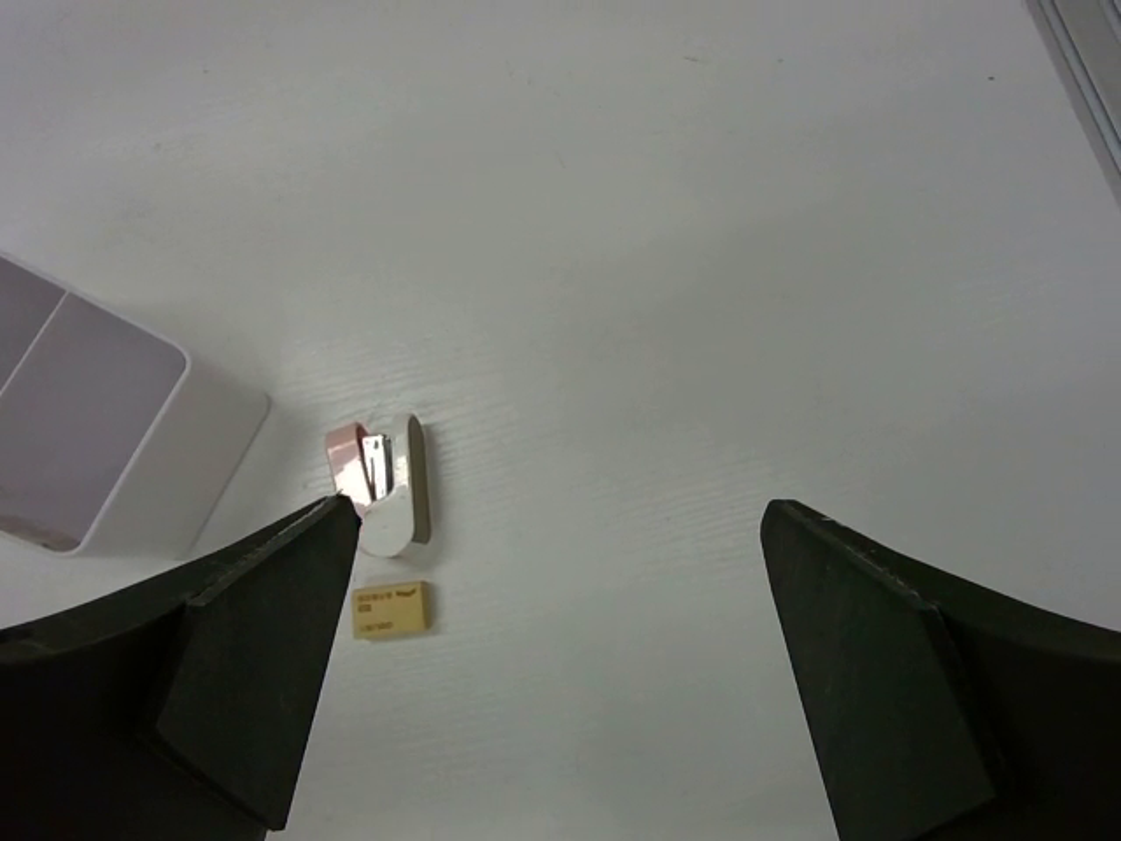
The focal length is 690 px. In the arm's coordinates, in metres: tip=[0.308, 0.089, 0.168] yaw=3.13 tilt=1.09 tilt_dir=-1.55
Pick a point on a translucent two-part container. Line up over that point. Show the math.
Translucent two-part container: pixel (91, 398)
Spot straight below the gripper: (589, 551)
Error right in the image ~ -0.209 m
Error up in the image ~ 0.064 m
Image right, in the arm's axes = (cos(yaw), sin(yaw)) = (cos(3.13), sin(3.13)) = (-1.000, 0.012)
Image up, in the arm's axes = (-sin(yaw), cos(yaw)) = (-0.012, -1.000)
Move = error right * image right + error up * image up = -0.209 * (-1.000, 0.012) + 0.064 * (-0.012, -1.000) = (0.208, -0.067) m
Target = tip + move = (0.308, 0.089) + (0.208, -0.067) = (0.516, 0.022) m
Length of the move = sqrt(0.208**2 + (-0.067)**2) = 0.219 m
Lined up before the move (within 0.02 m)? 0.219 >= 0.02, so no
